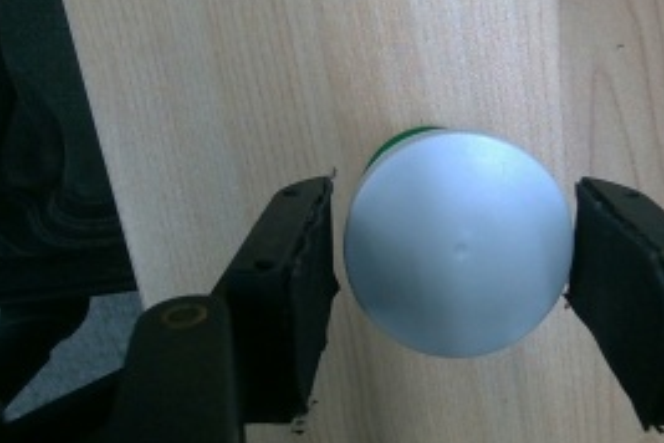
The image puts the silver-ended can at pixel (456, 245) at a depth of 8cm.
The silver-ended can at pixel (456, 245) has a width of 4cm.
